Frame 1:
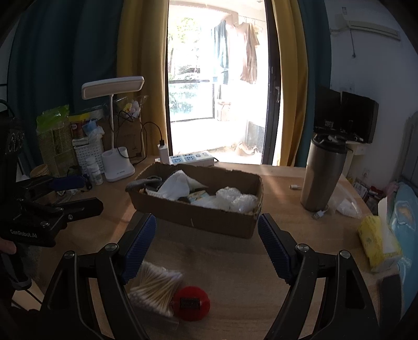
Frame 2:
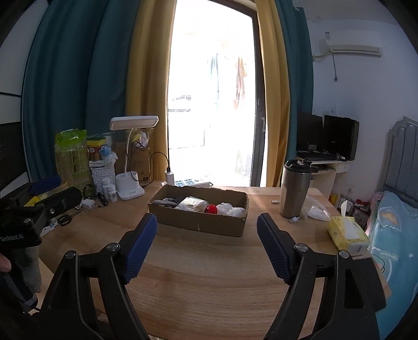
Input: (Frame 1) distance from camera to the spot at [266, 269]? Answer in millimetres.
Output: 206
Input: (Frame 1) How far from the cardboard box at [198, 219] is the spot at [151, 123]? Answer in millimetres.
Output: 499
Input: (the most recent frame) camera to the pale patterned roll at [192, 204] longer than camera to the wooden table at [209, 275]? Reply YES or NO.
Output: YES.
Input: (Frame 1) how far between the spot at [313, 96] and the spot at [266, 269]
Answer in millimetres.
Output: 1069
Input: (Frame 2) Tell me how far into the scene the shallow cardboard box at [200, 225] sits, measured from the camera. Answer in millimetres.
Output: 385
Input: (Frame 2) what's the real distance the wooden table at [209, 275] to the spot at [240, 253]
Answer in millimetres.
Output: 91
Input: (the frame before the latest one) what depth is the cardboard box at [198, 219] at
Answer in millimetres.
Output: 273
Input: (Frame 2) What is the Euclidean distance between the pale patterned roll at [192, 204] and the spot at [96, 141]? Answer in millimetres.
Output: 431
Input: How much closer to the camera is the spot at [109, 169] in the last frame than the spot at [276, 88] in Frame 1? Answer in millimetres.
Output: 476
